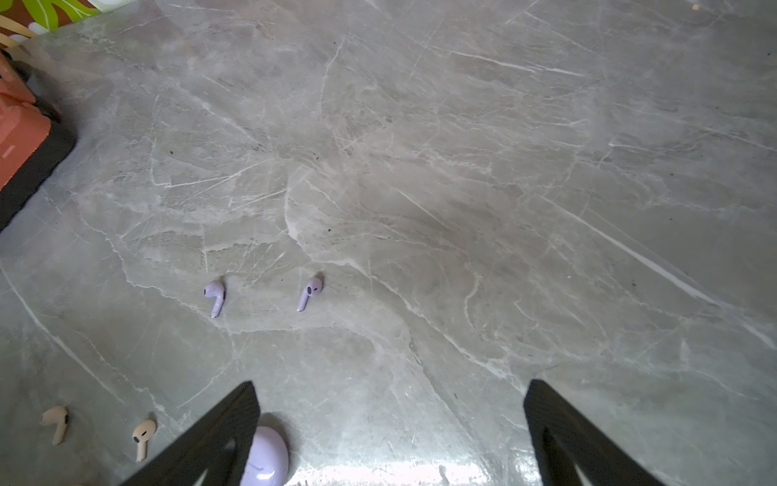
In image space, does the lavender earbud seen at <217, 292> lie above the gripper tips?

yes

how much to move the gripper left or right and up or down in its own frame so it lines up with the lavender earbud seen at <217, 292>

left: 6.4 in, down: 2.7 in

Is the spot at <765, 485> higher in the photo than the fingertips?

no

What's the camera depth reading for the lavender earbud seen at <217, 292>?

10.2 in

